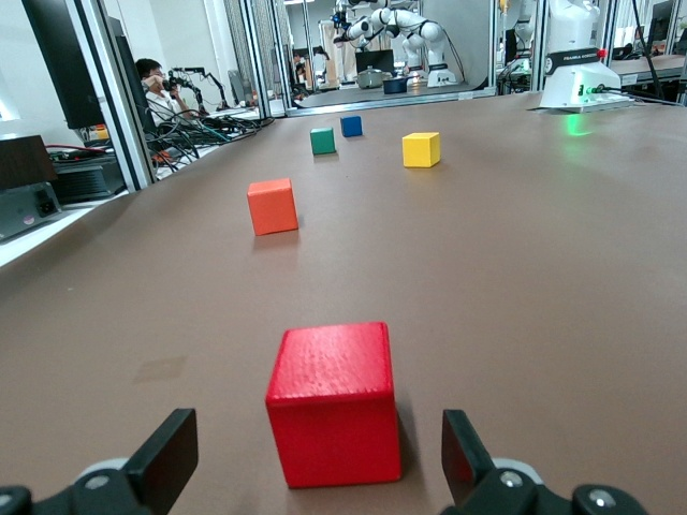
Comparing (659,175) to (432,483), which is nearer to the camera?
(432,483)

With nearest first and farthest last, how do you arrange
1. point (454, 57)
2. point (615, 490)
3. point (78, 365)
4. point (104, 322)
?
point (615, 490) < point (78, 365) < point (104, 322) < point (454, 57)

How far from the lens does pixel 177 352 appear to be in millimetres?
275

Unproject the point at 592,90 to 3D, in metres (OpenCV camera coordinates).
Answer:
(0.647, -0.453, 1.088)

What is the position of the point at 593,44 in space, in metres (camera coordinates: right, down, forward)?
(0.644, -0.569, 1.078)

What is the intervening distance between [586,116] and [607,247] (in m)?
0.827

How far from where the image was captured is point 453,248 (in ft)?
1.241

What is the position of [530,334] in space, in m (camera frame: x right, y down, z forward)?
(0.111, 0.044, 0.251)

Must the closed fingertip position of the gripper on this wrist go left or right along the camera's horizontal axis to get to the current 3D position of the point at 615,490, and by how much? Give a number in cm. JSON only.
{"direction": "right", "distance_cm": 7.3}

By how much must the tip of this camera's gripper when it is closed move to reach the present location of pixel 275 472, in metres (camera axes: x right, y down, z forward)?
(-0.021, 0.031, 0.018)

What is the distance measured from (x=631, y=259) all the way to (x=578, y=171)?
0.293 metres

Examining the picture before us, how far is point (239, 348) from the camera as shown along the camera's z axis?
0.890 feet

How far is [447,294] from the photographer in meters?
0.305

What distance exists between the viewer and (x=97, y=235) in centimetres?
53.7

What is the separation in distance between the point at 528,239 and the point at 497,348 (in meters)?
0.171

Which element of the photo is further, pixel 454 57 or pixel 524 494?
pixel 454 57

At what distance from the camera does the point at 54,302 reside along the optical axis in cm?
36.6

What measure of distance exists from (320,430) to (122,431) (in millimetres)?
121

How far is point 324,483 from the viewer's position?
0.171 meters

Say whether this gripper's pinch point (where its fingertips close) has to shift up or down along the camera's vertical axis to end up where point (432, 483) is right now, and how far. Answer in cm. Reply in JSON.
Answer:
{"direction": "down", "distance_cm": 2.9}

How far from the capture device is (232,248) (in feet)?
1.440

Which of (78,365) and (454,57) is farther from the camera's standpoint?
(454,57)

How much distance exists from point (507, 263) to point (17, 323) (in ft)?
1.324

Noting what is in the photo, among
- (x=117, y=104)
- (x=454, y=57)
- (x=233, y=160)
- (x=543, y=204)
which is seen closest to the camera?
(x=543, y=204)

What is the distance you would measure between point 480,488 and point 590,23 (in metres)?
1.310

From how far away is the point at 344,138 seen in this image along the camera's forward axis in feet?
3.571

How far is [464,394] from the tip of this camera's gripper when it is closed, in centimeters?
8.5
